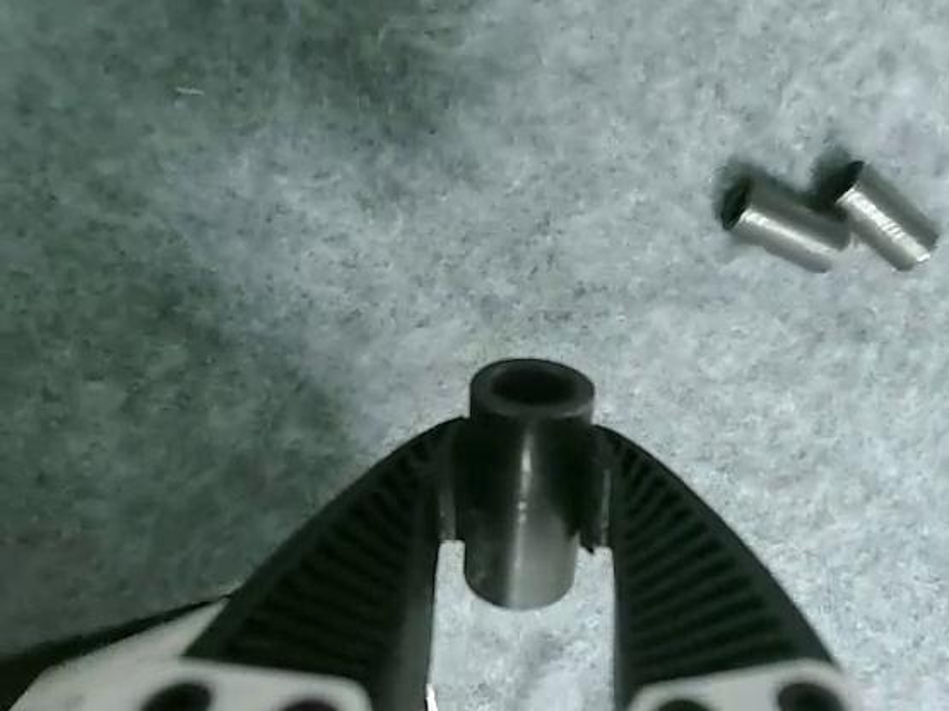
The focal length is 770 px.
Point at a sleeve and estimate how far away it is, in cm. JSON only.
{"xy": [527, 481], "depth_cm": 11.3}
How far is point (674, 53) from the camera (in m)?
0.223
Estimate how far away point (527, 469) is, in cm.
11.2
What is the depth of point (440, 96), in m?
0.208
